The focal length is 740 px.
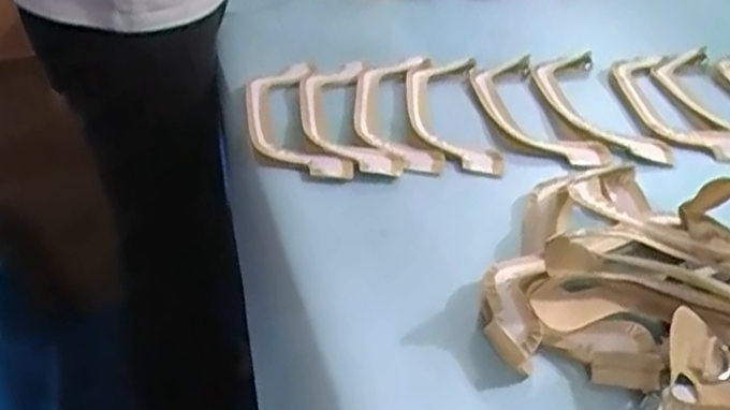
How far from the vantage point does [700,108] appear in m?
0.802

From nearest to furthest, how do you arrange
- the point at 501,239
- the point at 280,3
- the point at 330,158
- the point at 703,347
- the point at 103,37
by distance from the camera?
the point at 703,347, the point at 501,239, the point at 330,158, the point at 103,37, the point at 280,3

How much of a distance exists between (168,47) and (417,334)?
0.548m

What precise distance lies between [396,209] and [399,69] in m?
0.286

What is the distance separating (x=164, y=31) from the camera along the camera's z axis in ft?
2.720

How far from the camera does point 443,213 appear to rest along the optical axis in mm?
597

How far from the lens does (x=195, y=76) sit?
1007 millimetres

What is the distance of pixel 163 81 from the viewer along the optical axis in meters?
0.973

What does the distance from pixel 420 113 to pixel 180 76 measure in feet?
1.264

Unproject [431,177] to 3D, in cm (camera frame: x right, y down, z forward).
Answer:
(5.8, -2.4, 65.0)

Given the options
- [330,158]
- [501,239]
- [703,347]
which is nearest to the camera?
[703,347]

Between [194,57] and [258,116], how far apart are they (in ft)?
0.764

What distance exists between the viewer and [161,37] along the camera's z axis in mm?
835

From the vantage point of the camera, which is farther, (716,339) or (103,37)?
(103,37)

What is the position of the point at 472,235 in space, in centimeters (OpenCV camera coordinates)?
(8.3, 2.3, 56.4)

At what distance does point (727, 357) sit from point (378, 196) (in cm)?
29.4

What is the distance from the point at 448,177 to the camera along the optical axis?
2.141ft

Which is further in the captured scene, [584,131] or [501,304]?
[584,131]

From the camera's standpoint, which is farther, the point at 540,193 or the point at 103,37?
the point at 103,37

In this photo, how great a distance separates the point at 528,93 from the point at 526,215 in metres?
0.248

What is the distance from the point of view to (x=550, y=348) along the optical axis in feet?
1.514

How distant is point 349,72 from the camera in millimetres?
844

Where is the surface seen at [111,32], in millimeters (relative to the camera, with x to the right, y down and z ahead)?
(-270, -183, 783)
